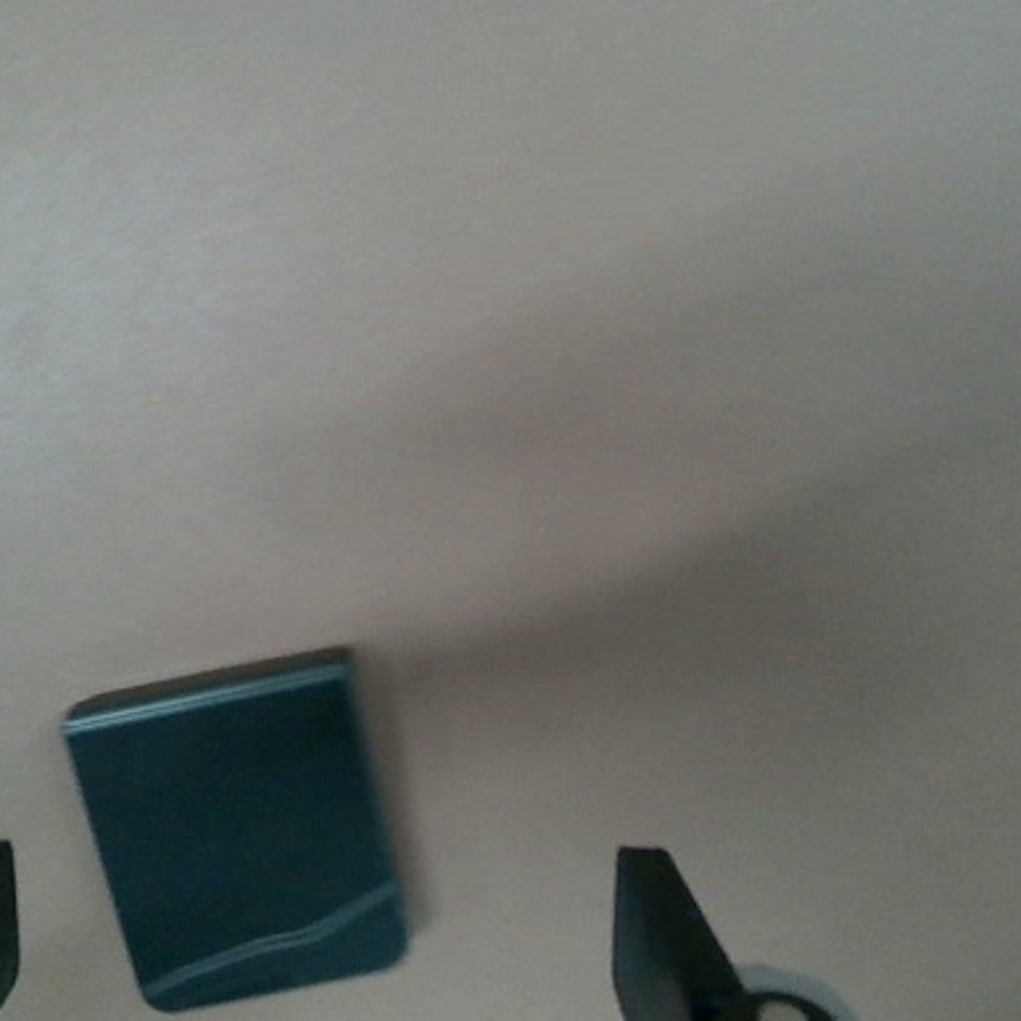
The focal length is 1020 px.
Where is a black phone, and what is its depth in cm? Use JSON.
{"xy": [238, 829], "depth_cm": 25.5}
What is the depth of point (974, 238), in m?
0.24
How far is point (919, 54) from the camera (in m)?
0.24
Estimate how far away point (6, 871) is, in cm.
14.8
